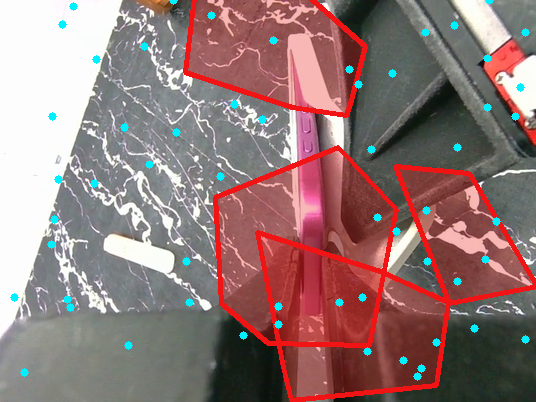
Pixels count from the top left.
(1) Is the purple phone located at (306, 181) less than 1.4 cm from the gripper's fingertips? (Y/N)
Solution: N
